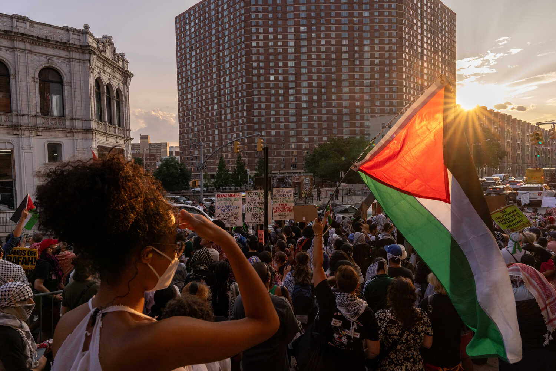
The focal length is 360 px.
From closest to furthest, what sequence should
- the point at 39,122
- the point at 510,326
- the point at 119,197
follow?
the point at 119,197
the point at 510,326
the point at 39,122

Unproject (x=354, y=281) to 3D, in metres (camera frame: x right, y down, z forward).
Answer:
(0.71, 0.90, 3.36)

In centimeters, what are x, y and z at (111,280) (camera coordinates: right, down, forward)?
(-66, 37, 142)

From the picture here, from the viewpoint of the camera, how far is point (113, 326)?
130 centimetres

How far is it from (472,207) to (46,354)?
4.21 meters

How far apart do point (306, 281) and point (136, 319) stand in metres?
3.56

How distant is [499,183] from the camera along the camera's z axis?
42.0 metres

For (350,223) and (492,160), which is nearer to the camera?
(350,223)

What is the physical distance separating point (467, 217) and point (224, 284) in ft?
9.38

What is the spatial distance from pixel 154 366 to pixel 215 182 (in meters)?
78.8

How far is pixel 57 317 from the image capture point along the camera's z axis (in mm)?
6020

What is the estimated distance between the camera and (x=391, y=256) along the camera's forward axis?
5352mm

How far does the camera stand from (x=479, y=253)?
3.05 m

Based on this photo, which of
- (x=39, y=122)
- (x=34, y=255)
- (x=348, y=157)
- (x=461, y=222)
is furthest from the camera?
(x=348, y=157)

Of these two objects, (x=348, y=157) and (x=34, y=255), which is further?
(x=348, y=157)

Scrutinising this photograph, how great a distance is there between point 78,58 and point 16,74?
3.83 m

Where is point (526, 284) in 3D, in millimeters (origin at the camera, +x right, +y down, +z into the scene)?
(2519, 996, 3639)

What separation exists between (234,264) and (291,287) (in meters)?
3.77

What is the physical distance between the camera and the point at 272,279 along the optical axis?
168 inches

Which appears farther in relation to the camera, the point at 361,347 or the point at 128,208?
the point at 361,347

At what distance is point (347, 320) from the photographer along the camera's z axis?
3.25 metres

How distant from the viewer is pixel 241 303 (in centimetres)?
337

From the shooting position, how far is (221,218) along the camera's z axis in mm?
10383
